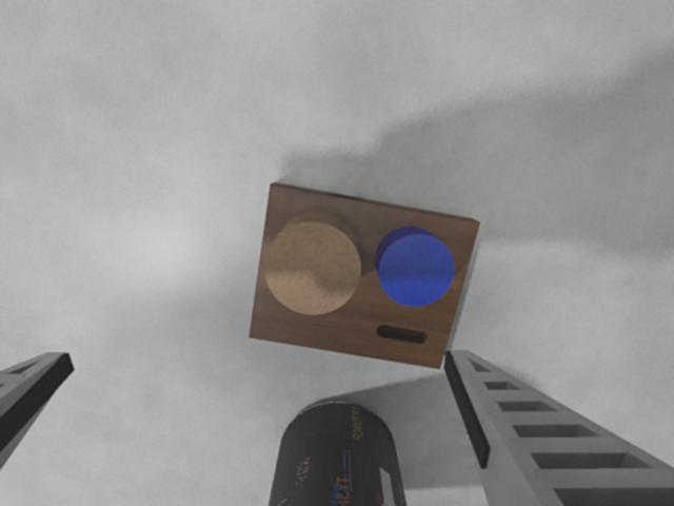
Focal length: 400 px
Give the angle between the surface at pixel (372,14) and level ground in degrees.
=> 0°
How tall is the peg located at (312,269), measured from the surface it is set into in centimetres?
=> 3 centimeters
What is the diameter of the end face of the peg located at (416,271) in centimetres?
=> 3 centimeters
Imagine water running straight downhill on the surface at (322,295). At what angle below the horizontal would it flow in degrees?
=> 0°
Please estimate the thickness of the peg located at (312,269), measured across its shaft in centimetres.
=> 4 centimeters
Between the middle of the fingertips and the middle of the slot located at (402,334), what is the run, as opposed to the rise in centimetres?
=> 6 centimeters
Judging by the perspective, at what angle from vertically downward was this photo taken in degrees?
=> 14°
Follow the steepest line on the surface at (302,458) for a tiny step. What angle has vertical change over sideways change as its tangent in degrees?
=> 90°
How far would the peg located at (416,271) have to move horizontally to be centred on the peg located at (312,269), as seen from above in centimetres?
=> 4 centimeters
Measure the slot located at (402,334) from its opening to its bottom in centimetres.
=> 1 centimeter
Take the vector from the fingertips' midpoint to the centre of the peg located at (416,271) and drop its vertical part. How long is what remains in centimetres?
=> 6 centimeters
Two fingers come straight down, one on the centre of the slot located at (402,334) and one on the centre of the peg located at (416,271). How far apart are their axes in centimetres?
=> 4 centimeters
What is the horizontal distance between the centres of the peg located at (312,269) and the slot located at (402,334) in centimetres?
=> 6 centimeters
